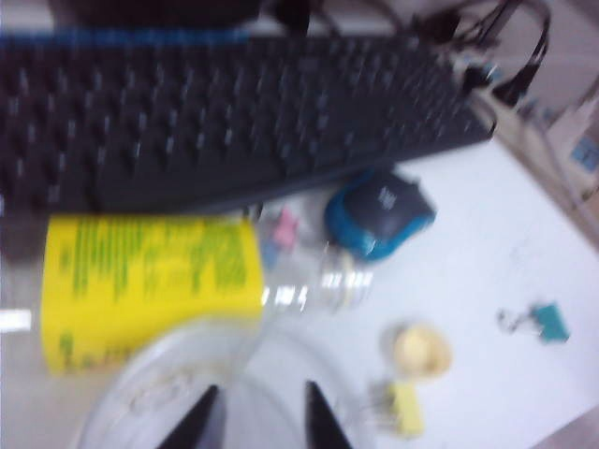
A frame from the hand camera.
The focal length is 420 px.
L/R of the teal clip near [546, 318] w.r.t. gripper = Right
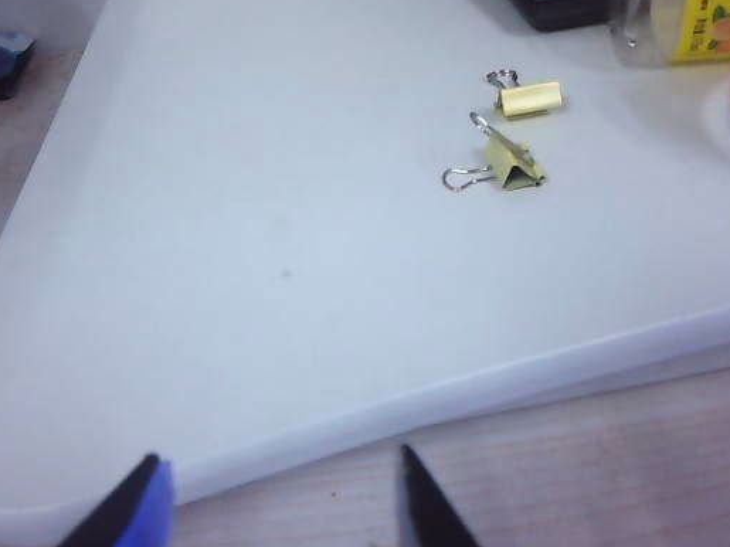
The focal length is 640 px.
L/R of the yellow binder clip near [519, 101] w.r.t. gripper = Right
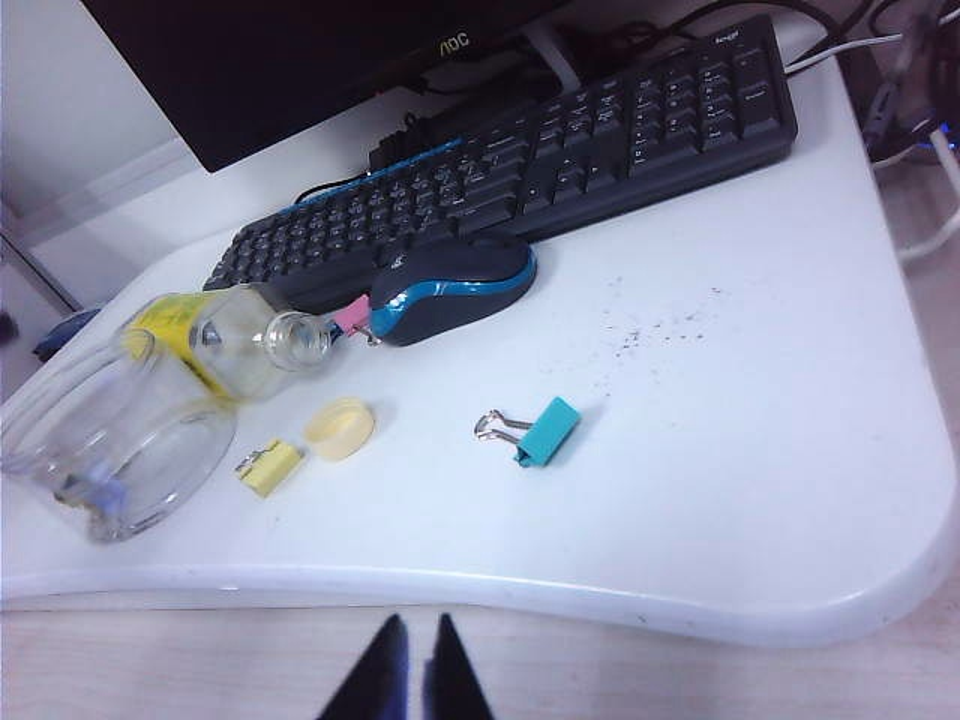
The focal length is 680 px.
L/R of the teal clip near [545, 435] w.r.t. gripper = Right
